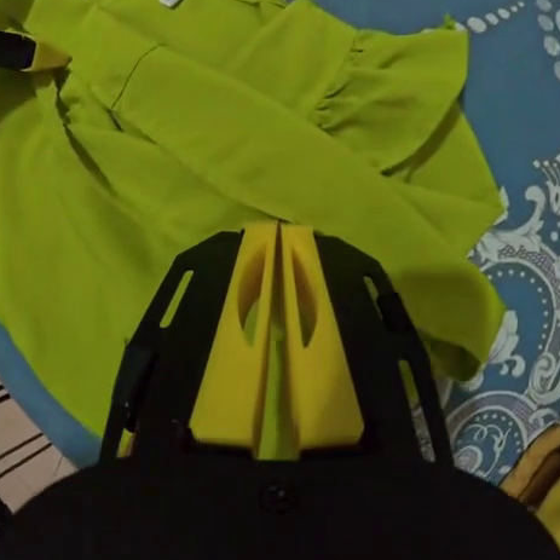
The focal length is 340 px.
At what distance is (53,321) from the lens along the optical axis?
302 millimetres

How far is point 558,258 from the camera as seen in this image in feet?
0.782

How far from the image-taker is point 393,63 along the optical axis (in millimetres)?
211

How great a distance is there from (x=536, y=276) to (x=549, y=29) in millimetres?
253

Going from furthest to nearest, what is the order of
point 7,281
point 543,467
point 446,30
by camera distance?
point 7,281, point 543,467, point 446,30

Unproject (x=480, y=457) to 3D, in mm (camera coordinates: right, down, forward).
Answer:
(187, 173, 267)

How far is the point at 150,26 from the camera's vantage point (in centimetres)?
27.0

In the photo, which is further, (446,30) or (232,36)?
(232,36)

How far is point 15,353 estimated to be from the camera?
338 mm

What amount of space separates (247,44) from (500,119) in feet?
0.771

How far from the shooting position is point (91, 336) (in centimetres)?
29.6

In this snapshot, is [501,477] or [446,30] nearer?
[446,30]

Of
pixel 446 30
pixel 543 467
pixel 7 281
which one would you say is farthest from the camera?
pixel 7 281

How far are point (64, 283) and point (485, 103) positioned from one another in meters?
0.429

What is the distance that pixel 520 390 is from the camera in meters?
0.255

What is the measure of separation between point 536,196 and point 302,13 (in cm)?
26.0

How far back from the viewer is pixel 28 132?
293mm

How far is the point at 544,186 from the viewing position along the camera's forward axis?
0.773ft

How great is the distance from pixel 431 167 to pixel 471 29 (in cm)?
15.8

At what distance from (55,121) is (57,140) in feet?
0.071

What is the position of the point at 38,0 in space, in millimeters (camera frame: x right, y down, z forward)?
(-301, -327, 256)

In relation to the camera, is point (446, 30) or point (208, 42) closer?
point (446, 30)

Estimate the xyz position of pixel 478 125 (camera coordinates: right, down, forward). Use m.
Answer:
(0.172, -0.128, 0.241)
